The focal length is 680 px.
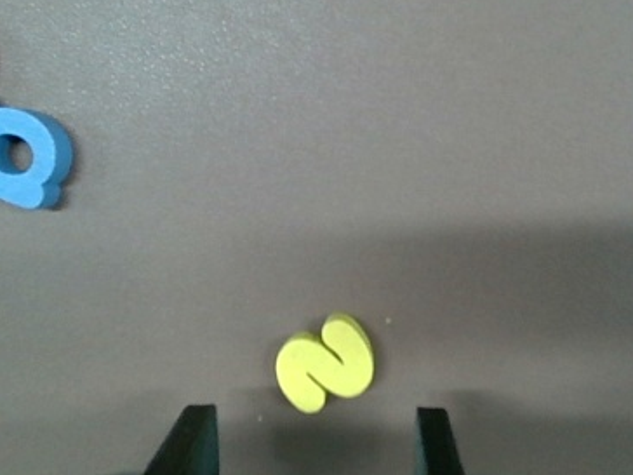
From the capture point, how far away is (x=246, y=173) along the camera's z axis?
178 mm

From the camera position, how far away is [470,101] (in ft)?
0.554

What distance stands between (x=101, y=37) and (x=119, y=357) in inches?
3.38

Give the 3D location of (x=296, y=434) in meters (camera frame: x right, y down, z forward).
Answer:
(-0.005, 0.053, 0.186)

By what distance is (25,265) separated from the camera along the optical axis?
18.9 cm

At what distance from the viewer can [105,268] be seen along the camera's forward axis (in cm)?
18.6

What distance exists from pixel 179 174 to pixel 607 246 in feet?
0.372

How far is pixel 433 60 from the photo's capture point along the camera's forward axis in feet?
0.554

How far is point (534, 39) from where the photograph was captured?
16.5 centimetres

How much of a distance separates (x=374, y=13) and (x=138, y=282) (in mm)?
95

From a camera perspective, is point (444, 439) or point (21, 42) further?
point (21, 42)

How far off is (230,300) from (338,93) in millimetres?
62

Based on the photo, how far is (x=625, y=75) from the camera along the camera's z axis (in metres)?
0.163

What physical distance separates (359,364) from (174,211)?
0.063m

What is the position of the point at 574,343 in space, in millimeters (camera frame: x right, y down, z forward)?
(68, 28, 174)

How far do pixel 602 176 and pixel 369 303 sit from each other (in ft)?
0.226

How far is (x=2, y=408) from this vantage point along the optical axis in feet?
0.640

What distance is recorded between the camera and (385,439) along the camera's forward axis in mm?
183

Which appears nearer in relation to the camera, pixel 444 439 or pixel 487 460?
pixel 444 439

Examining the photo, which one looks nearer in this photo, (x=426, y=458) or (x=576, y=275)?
(x=426, y=458)

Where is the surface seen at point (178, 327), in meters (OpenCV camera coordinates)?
(-0.037, 0.024, 0.186)
